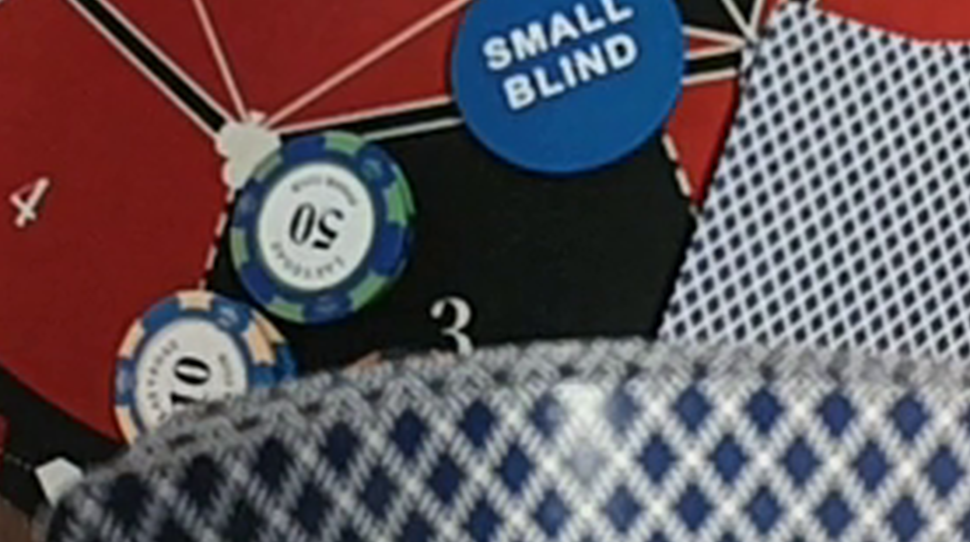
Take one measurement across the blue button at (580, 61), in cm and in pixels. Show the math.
Physical span ≈ 4.8 cm
Edges: (453, 61), (684, 61)
Apparent span = 684 - 453 = 231 px
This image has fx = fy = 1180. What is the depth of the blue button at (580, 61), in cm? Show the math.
Depth = focal length × physical span / apparent span = 1180 × 4.8 / 231 = 24.5 cm
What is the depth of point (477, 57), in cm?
24.2
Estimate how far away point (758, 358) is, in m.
0.06
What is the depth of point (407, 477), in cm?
6.1
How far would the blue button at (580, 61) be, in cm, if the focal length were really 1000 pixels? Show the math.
Depth = focal length × physical span / apparent span = 1000 × 4.8 / 231 = 20.8 cm
